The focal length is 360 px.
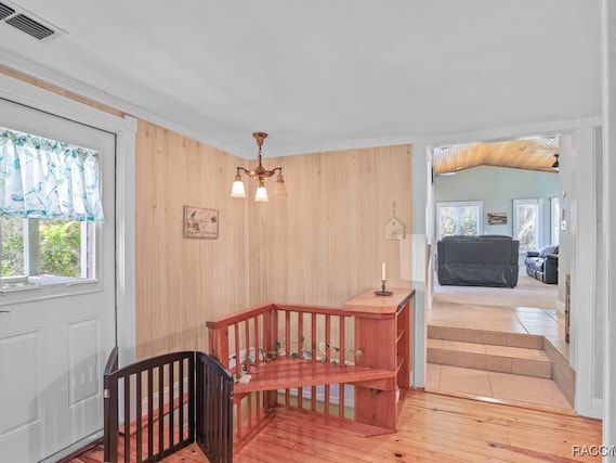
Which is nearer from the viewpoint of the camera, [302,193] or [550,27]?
[550,27]

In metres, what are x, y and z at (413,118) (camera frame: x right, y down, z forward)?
(0.83, -0.89, 2.87)

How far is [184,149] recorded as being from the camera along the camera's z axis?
3.11 m

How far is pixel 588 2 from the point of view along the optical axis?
1463mm

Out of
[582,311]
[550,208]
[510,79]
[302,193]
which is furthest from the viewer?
[550,208]

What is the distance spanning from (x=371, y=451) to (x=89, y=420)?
1.86 m

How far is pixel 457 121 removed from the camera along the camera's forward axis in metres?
2.93

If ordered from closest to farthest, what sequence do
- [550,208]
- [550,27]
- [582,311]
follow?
[550,27] < [582,311] < [550,208]

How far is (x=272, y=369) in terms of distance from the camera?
8.91 ft

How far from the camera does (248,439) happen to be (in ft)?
8.23

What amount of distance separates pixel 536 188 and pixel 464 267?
508 centimetres

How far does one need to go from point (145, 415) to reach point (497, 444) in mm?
2501

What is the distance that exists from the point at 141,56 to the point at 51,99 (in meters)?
0.68

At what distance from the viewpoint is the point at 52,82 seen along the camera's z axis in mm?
2085

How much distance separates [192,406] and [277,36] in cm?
222

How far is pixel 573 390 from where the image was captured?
2.90 meters

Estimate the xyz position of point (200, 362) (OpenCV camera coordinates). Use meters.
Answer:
(-0.68, 0.83, 2.28)

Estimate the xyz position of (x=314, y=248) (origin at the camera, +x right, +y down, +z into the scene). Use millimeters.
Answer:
(65, 178, 3720)

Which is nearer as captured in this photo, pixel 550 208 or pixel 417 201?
pixel 417 201

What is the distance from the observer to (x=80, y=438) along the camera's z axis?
2.29 metres

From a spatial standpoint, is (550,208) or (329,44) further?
(550,208)

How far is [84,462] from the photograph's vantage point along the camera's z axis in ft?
7.15

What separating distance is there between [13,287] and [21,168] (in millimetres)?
656
